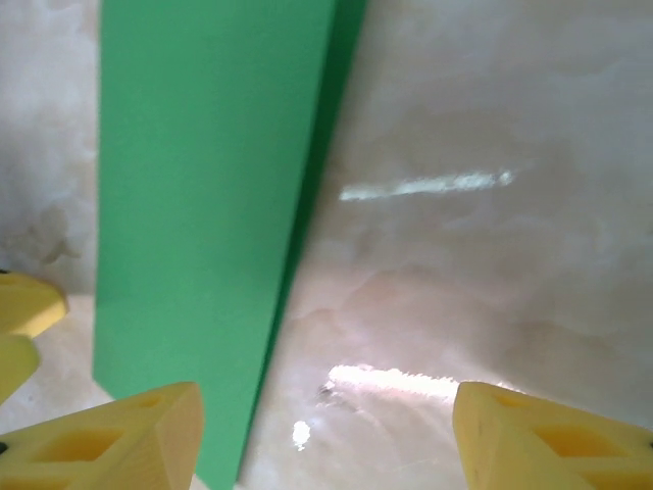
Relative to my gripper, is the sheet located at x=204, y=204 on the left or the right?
Left
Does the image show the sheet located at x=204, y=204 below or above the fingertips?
Above
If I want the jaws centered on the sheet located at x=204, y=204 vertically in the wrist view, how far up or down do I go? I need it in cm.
Up 2.6cm
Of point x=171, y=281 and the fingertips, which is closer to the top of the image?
Point x=171, y=281
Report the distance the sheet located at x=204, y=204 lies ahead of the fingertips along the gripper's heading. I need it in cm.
6.3cm
